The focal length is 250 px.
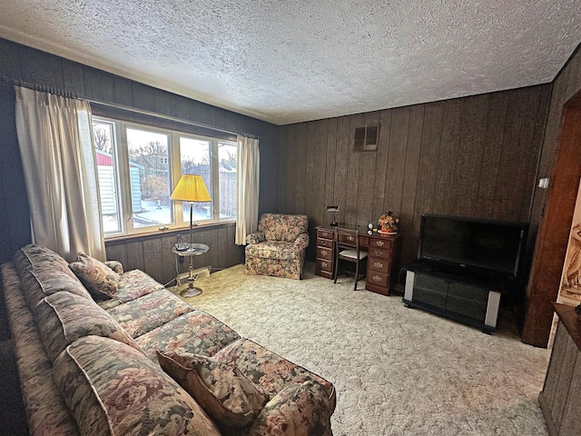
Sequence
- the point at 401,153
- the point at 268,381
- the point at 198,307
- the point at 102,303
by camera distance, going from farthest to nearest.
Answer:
1. the point at 401,153
2. the point at 198,307
3. the point at 102,303
4. the point at 268,381

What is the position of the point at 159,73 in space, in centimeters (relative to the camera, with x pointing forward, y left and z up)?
(256, 135, 149)

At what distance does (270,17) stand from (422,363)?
112 inches

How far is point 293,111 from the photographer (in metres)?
3.77

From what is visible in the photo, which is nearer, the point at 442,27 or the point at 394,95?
the point at 442,27

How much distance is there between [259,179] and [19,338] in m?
3.58

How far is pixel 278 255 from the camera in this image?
3.75 meters

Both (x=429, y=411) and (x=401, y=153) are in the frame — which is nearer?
(x=429, y=411)

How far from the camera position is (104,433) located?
0.58m

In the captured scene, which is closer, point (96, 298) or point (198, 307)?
point (96, 298)

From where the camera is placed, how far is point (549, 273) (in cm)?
213

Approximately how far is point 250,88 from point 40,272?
100.0 inches

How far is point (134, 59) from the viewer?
228cm

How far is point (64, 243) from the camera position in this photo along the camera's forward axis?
236cm

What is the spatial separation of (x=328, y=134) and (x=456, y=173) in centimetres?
194

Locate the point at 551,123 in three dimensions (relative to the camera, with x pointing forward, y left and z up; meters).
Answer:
(2.36, -2.47, 0.89)

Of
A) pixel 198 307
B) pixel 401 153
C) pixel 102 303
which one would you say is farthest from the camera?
pixel 401 153

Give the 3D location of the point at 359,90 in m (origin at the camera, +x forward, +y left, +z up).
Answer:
(2.87, -0.80, 1.47)

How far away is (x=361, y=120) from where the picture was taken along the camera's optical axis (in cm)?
376

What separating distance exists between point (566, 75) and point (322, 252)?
3.08m

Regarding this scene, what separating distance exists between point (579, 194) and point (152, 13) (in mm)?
3451

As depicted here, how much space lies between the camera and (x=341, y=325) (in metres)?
2.58

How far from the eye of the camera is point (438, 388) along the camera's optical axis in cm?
181
